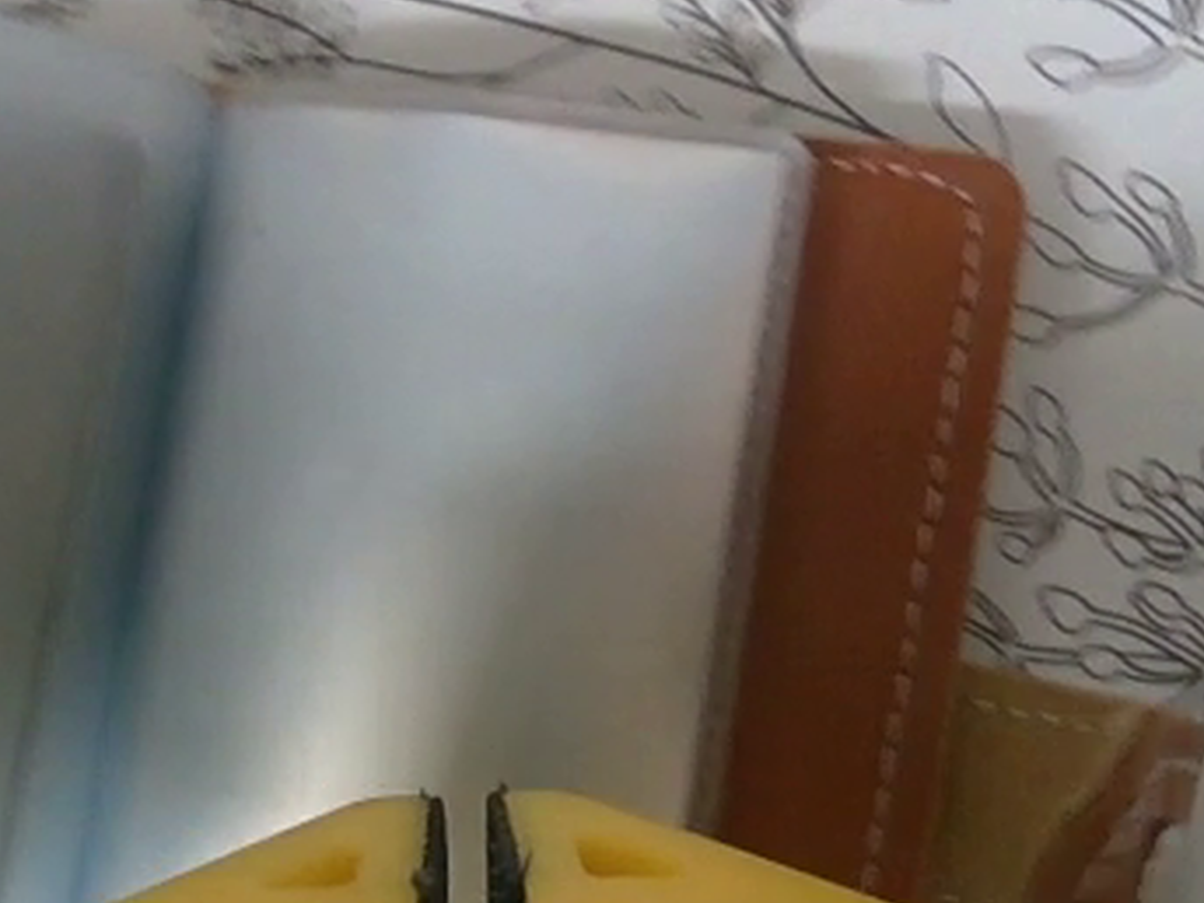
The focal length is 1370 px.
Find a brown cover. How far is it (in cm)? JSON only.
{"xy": [834, 778], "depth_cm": 11.0}
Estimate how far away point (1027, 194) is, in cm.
11.9
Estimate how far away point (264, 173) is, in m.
0.122
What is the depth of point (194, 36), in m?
0.147
